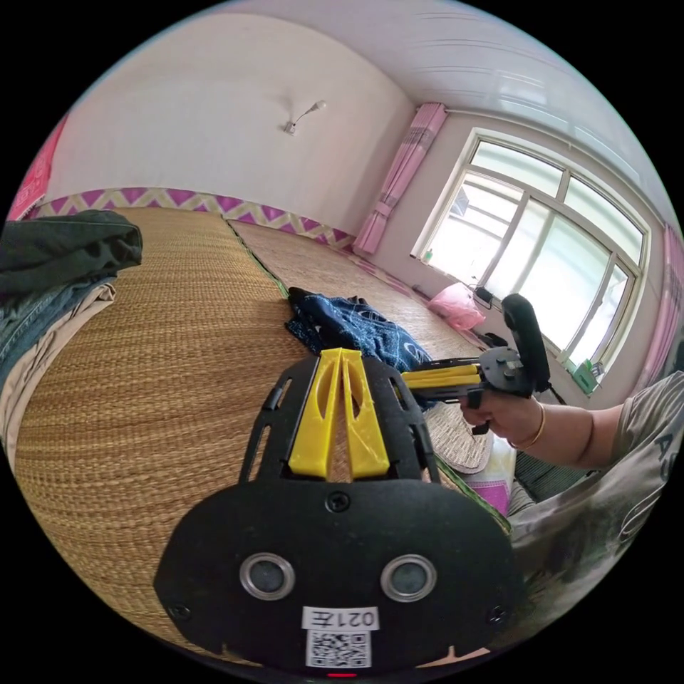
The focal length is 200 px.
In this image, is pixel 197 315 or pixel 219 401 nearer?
pixel 219 401

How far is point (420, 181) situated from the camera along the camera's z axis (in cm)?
215.4

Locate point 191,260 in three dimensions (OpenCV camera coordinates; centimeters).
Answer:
(-57.1, -32.5, 56.4)

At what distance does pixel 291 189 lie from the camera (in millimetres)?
1991

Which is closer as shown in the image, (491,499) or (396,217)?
(491,499)

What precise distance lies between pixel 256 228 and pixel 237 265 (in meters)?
1.528

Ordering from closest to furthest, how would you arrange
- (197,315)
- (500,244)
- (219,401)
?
(219,401) → (197,315) → (500,244)

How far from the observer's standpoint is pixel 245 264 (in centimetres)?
72.7

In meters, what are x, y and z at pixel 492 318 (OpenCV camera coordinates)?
(1.656, -0.342, 1.912)

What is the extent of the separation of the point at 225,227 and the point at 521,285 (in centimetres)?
310.0

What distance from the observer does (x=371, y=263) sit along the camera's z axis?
2929 millimetres

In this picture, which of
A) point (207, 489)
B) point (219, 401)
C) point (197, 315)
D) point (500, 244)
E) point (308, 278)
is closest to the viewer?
point (207, 489)

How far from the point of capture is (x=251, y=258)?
2.726 ft

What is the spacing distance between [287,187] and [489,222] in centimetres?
261.6

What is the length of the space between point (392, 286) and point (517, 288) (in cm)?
159.7

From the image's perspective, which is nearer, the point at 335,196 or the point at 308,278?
the point at 308,278

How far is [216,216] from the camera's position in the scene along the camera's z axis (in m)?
1.576

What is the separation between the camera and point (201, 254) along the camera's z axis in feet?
2.114

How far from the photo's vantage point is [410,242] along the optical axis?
249.9 cm

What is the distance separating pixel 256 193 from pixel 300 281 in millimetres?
2003

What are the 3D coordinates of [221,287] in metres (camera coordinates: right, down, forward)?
(-0.364, -0.179, 0.504)

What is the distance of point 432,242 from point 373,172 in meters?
1.401

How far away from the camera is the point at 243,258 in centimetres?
77.4
